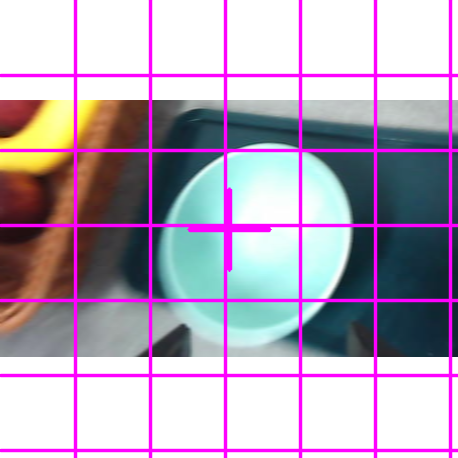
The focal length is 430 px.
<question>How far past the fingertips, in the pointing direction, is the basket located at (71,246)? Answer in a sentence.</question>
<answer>That'd be 8 inches.</answer>
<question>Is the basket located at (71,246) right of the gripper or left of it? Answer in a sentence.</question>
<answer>I'd say left.</answer>
